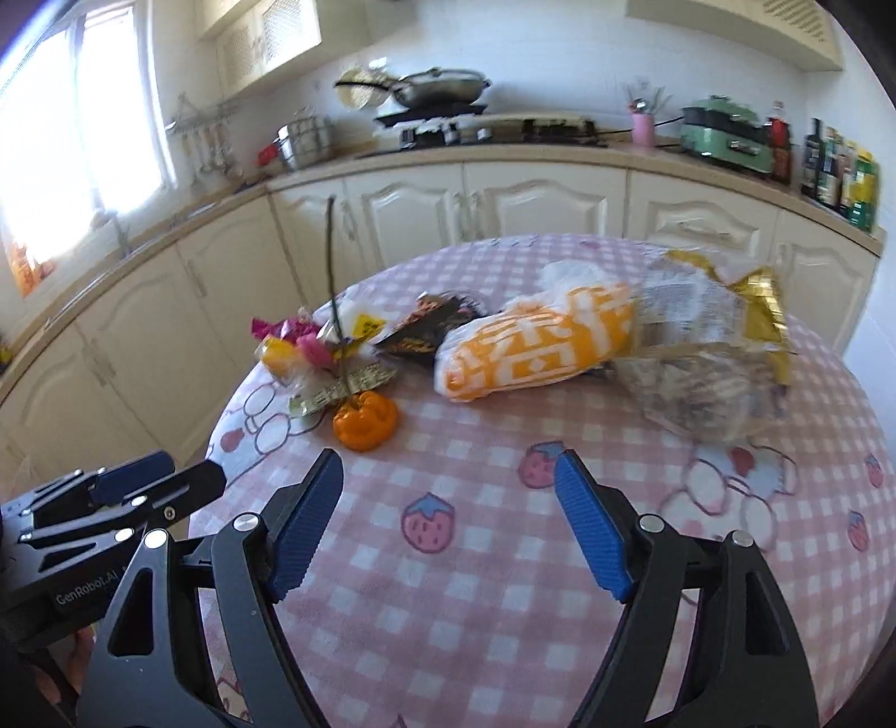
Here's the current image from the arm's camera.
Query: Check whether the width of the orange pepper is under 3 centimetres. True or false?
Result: false
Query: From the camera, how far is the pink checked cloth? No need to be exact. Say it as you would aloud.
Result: twelve centimetres
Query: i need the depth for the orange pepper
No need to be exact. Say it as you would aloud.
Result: nineteen centimetres
